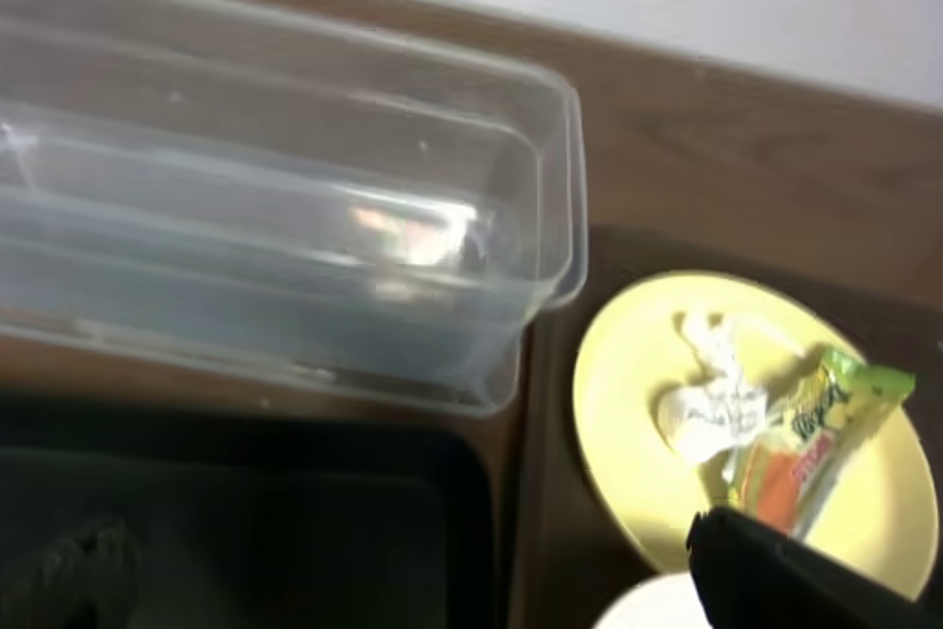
fingertips to the left of the plate seen at (876, 529)? Yes or no?
Yes

The black tray seen at (309, 523) stays put; if you carried the plate seen at (876, 529) there, would you move it right or left across the image?
left

Looking at this image, if the gripper moves 6 centimeters forward, will the fingertips stop short of the black tray seen at (309, 523)? Yes or no?
Yes

